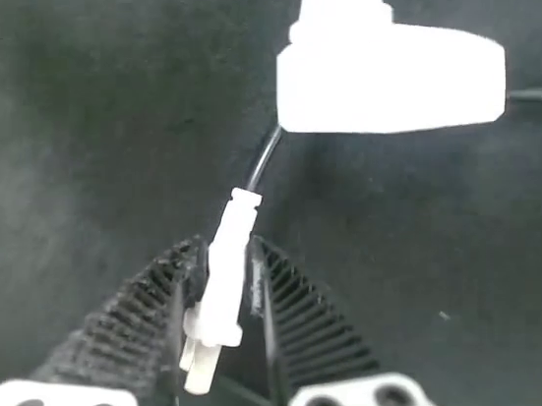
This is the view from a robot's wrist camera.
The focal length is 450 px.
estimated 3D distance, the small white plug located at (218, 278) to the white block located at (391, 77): 0.070m
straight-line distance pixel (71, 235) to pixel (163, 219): 0.037m
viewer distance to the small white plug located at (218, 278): 0.125m
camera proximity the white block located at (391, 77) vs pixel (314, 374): pixel (314, 374)
